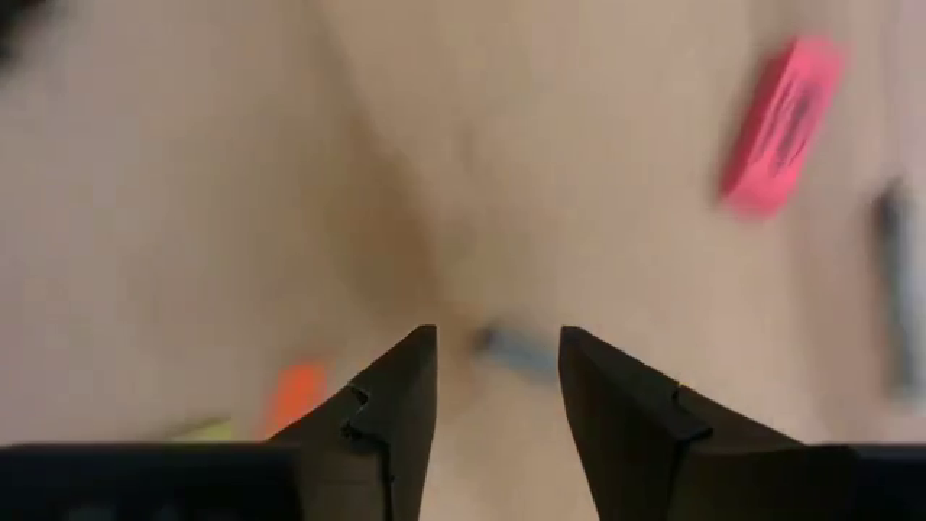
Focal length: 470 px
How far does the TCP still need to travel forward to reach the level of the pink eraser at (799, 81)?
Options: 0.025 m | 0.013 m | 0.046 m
0.046 m
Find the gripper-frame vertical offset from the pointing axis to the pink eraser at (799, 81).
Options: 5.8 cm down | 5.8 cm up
5.8 cm up
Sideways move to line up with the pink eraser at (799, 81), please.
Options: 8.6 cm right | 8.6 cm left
8.6 cm right
